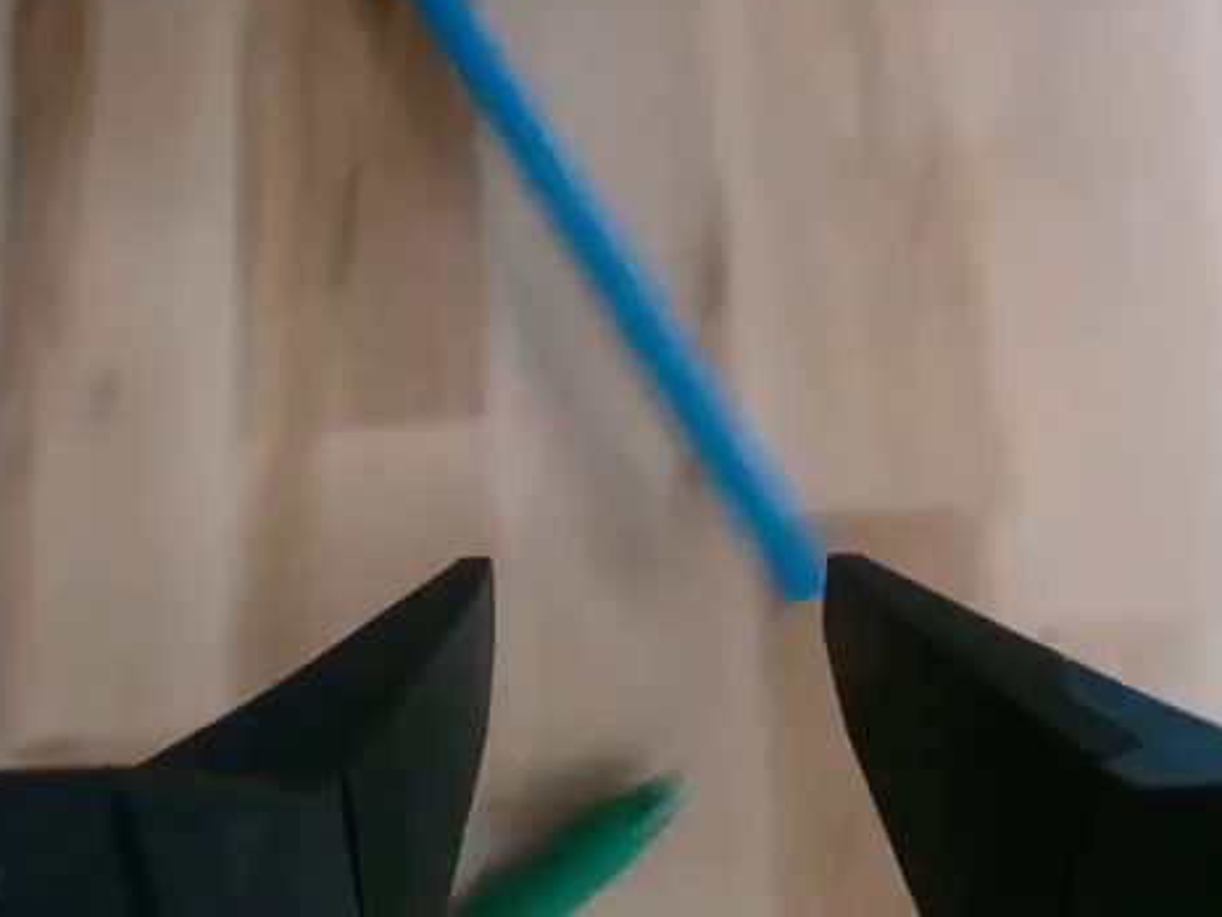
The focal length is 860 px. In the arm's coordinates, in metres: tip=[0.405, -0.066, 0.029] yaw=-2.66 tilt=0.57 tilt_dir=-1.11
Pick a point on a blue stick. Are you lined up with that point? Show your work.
Blue stick: at (746, 478)
Spot straight below the gripper: (651, 597)
Error right in the image ≈ 0.017 m
Error up in the image ≈ 0.019 m
Image right, in the arm's axes = (cos(yaw), sin(yaw)) = (cos(-2.66), sin(-2.66)) = (-0.886, -0.463)
Image up, in the arm's axes = (-sin(yaw), cos(yaw)) = (0.463, -0.886)
Move = error right × image right + error up × image up = 0.017 × (-0.886, -0.463) + 0.019 × (0.463, -0.886) = (-0.006, -0.025) m
Goal = tip + move = (0.405, -0.066) + (-0.006, -0.025) = (0.399, -0.091) m
Distance to move = √((-0.006)² + (-0.025)²) = 0.026 m
Lined up (within 0.02 m)? 0.026 ≥ 0.02, so no
